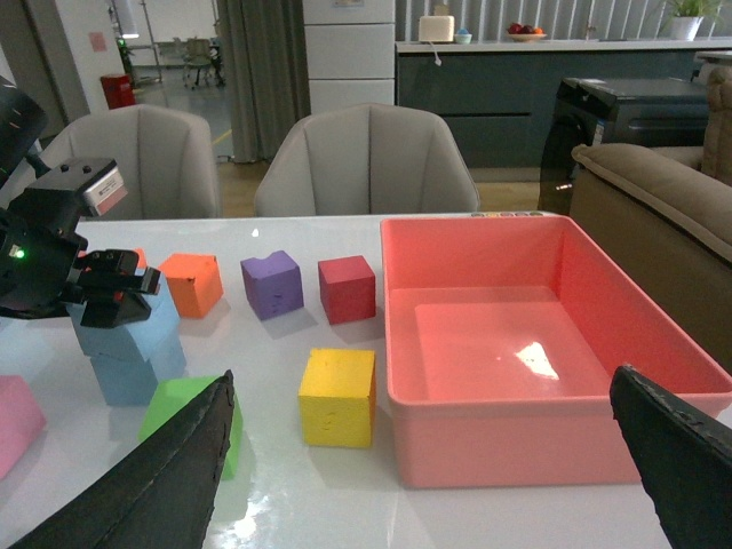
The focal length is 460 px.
Which way is the yellow cube, left or right of the gripper jaws?
A. right B. left
=> B.
Estimate how far the blue block near (133, 342) sits to the left or right of the gripper tips.
A. 8.7 inches to the left B. 8.7 inches to the right
=> A.
What's the gripper-frame vertical offset between the gripper's line and the yellow cube?
A. 8.0 inches up B. 8.0 inches down
=> B.
Project the fingertip-to-blue block near (133, 342) vector onto the approach axis: how long is it?
A. 4.8 inches B. 9.9 inches
=> B.
After going 3.4 inches forward, am I still short of the yellow cube?
A. No B. Yes
=> B.
